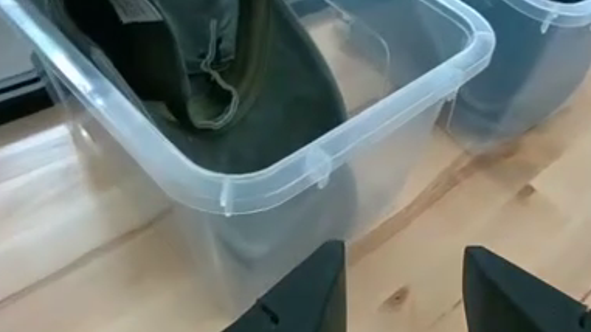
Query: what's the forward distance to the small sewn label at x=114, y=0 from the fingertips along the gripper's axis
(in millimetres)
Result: 143
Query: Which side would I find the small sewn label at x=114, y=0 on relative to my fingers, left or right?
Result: left
